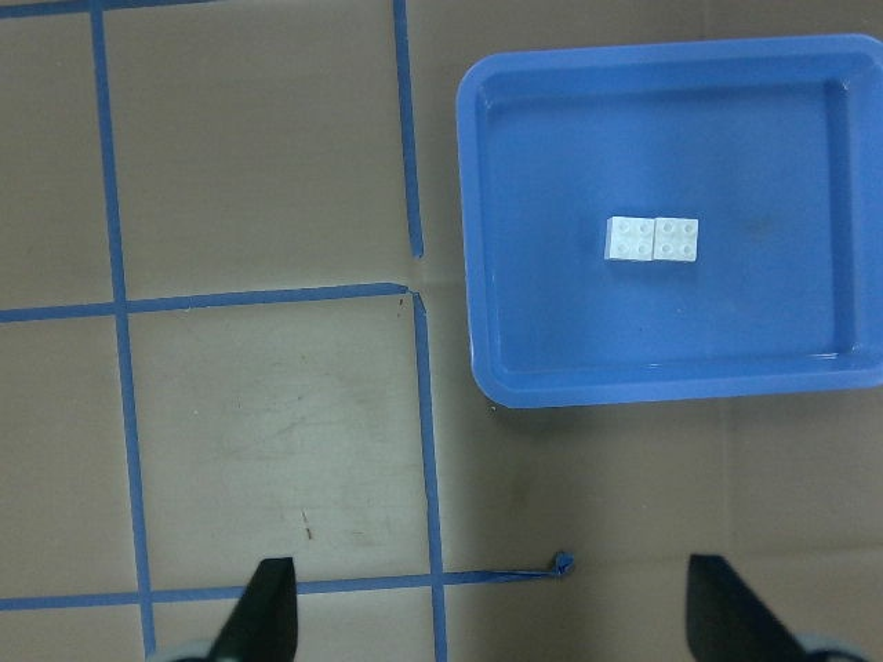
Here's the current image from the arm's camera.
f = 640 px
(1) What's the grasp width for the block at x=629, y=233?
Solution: 3.5 centimeters
